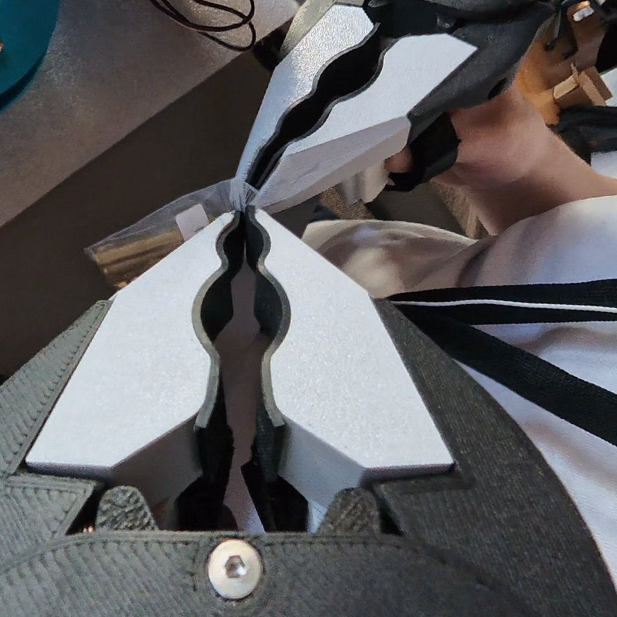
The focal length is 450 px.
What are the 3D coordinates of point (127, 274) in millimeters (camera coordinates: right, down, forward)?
(-63, -12, 146)

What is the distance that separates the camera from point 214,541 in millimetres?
55

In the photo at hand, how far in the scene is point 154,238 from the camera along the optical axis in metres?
0.139

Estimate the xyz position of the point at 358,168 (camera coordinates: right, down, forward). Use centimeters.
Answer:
(1.6, -5.1, 15.9)

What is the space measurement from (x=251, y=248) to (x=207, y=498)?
83mm

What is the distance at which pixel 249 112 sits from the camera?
20.7 centimetres

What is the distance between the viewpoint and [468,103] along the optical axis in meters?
0.161

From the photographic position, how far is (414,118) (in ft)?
0.498

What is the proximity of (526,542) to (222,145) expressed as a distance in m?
0.177

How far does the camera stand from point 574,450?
0.186 metres

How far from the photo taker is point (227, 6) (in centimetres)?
19.3

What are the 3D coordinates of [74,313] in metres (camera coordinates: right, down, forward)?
(-0.077, 0.001, 0.139)

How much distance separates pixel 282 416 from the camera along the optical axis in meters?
0.074

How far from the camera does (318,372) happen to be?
8.2cm
